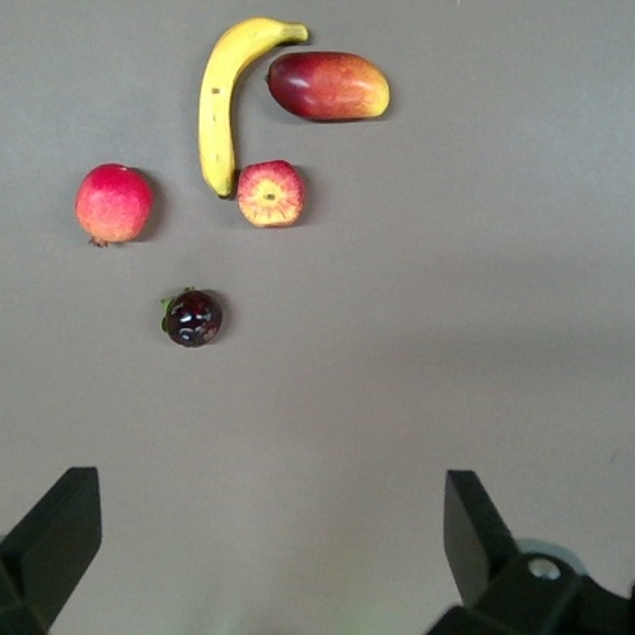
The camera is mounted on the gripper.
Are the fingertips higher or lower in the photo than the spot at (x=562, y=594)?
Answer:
In the photo, the fingertips appear higher than the spot at (x=562, y=594).
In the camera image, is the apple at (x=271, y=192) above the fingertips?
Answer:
Yes.
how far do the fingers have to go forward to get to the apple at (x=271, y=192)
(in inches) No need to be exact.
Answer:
Estimated 16 in.
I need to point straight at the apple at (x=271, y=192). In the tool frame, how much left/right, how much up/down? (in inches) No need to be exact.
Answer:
Shift 1 in left and 4 in up.
